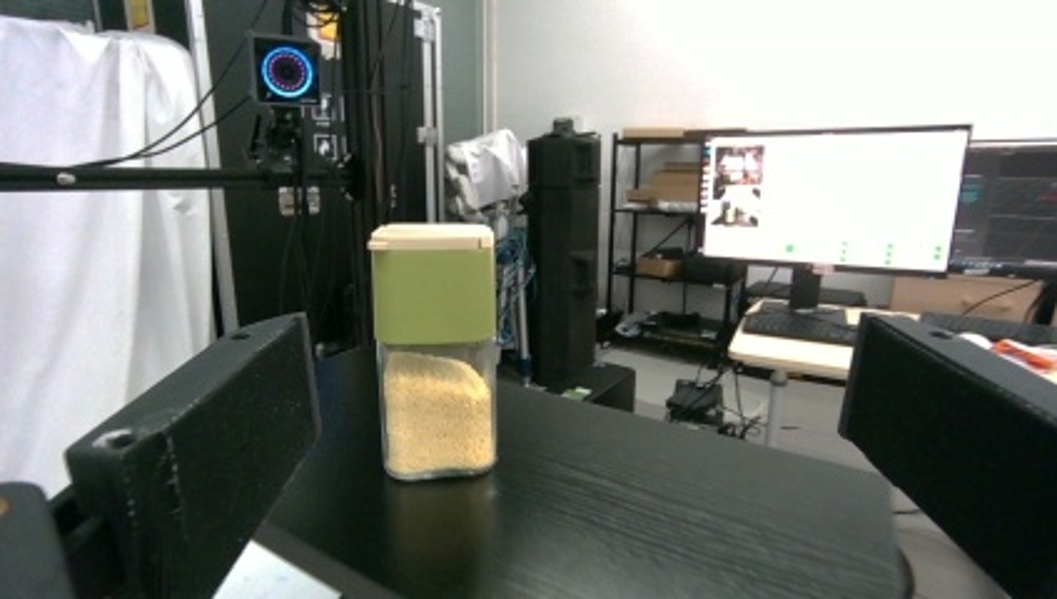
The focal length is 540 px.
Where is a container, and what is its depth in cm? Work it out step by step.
Position in the image: (430, 258)
Edges: (430, 225), (445, 474)
Size in the image = √((445 - 430)² + (474 - 225)²) = 249 px
Actual size ≈ 12.7 cm
Distance from the camera = focal length × actual size / size in the image = 540 × 12.7 / 249 = 27.5 cm
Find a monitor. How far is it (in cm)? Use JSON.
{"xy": [826, 200], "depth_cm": 141.3}
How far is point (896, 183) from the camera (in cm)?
133.3
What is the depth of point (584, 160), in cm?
249.5
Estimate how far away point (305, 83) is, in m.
1.110
